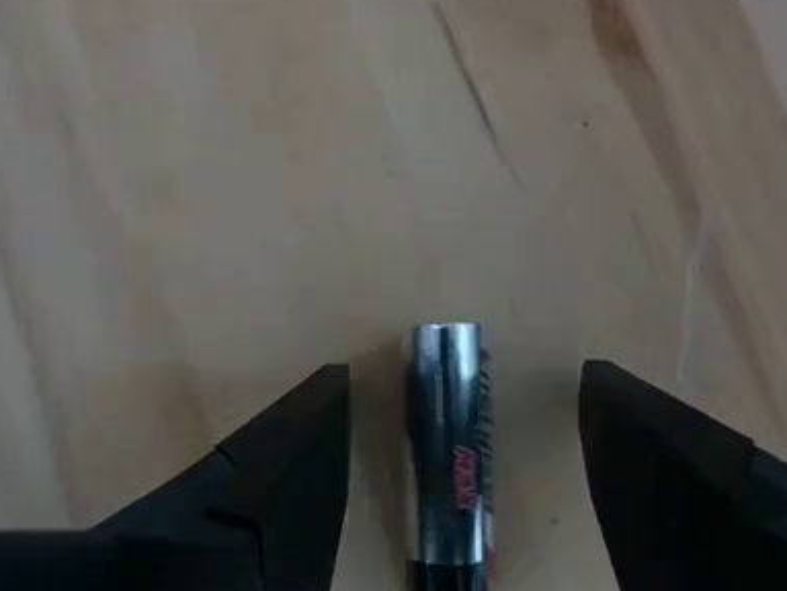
Getting the TCP in line with the battery at x=447, y=384 takes 1mm left and 3mm up.
Along the camera's viewing axis, the battery at x=447, y=384 is 105mm out.
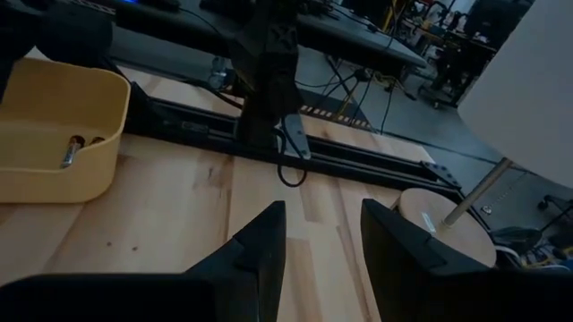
Getting the TCP in line with the yellow tray at x=66, y=99 takes 264mm left and 8mm up.
Along the camera's viewing axis, the yellow tray at x=66, y=99 is 329mm out.
